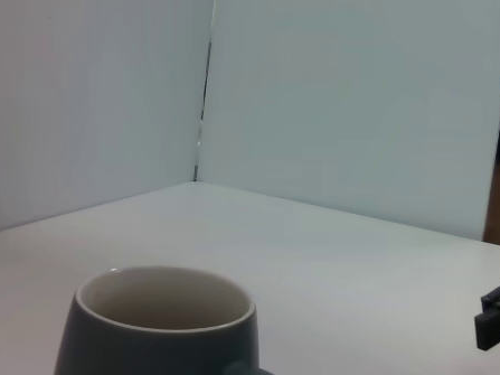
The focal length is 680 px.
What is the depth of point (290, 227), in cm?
79.4
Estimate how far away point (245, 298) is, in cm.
30.8
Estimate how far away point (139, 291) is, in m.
0.33
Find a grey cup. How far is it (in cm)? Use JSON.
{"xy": [205, 329], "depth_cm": 26.7}
